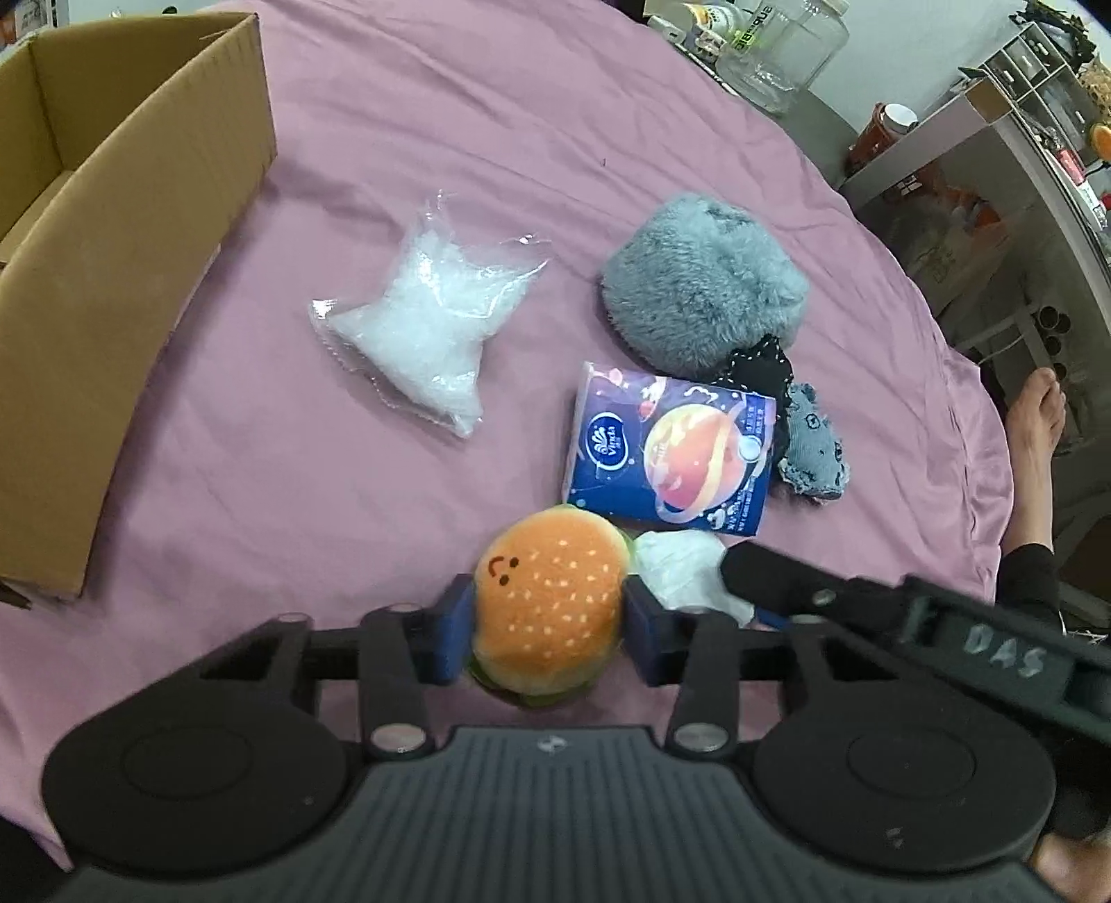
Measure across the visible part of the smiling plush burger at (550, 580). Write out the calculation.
Real size: about 5.4 cm
Edge pixels: (530, 697), (563, 506)
Size in pixels = sqrt((563 - 530)^2 + (697 - 506)^2) = 194 px
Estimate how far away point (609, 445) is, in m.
0.17
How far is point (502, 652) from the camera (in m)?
0.13
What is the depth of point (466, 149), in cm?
24.0
